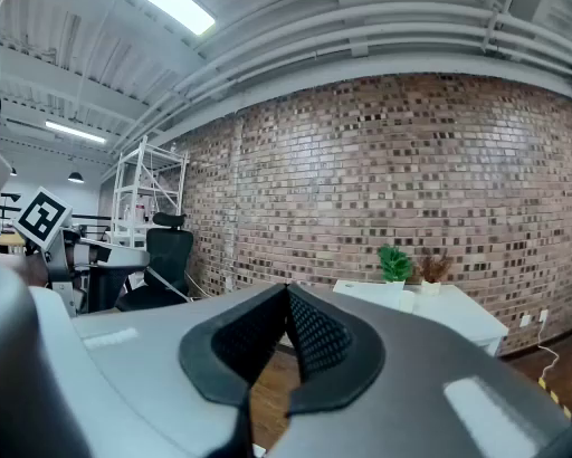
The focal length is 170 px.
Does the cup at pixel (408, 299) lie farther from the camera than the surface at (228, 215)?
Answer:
no
